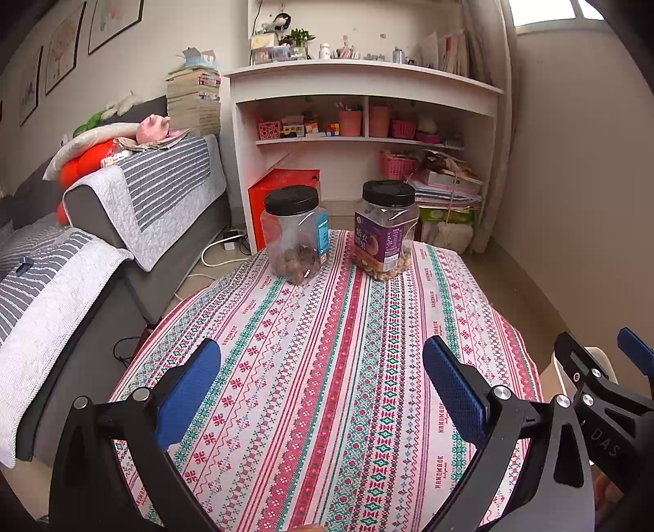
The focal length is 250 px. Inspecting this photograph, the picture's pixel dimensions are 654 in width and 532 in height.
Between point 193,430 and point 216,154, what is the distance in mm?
1103

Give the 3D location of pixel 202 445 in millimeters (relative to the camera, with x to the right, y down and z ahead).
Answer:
(-140, 205, 219)

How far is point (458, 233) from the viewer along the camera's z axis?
92.5 cm

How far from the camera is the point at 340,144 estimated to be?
45.17 inches

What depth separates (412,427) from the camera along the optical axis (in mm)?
239

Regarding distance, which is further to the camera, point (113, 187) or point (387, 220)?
point (113, 187)

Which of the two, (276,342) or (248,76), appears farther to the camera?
(248,76)

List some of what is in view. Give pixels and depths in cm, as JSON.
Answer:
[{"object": "purple label", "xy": [386, 229], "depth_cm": 40.2}, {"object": "blue label", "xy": [323, 235], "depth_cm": 45.7}, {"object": "patterned tablecloth", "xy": [327, 348], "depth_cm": 34.8}, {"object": "grey sofa", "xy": [123, 213], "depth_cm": 50.4}]

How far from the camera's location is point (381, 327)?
0.376m

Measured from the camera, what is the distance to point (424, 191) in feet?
2.895

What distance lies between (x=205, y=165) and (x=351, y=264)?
0.811 m

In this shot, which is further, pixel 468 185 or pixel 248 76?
pixel 468 185

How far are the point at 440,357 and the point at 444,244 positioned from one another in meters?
0.986

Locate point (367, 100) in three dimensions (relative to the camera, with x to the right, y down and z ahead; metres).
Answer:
(0.191, -0.718, 0.875)

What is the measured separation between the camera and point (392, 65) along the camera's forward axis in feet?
1.848

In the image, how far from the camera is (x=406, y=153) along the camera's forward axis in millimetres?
1080

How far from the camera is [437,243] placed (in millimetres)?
949

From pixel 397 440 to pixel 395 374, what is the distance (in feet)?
0.309
